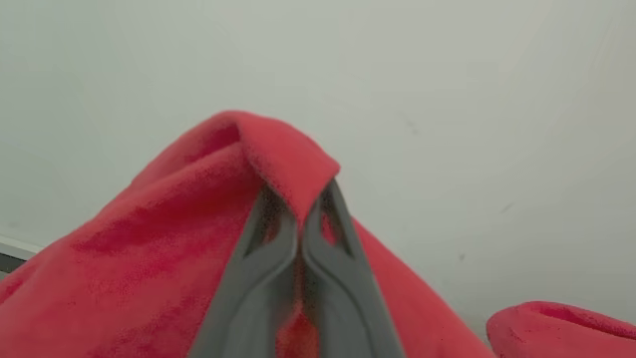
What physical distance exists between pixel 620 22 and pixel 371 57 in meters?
0.285

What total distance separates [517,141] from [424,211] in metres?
0.153

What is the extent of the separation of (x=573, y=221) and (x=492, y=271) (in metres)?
0.128

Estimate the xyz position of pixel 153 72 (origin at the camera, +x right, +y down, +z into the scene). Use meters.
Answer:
(-0.224, -0.143, 0.630)

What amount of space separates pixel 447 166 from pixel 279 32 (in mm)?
277

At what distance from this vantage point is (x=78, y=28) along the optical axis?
2.019 ft

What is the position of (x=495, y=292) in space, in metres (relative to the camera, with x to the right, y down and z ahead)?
(0.254, 0.164, 0.714)

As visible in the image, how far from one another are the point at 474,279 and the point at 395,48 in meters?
0.354

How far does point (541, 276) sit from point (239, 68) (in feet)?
1.671

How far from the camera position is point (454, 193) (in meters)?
0.654

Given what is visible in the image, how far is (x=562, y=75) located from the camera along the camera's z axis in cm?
57.2

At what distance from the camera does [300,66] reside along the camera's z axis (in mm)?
605

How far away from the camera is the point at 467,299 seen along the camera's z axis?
2.374ft

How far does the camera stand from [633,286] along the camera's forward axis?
68.3 centimetres

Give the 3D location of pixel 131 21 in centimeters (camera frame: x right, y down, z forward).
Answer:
(-24.6, -20.5, 60.5)

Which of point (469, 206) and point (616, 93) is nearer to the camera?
point (616, 93)

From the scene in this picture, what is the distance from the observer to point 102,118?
66.6 cm

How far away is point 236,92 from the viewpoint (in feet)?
2.063

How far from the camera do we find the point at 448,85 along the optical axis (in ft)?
1.947
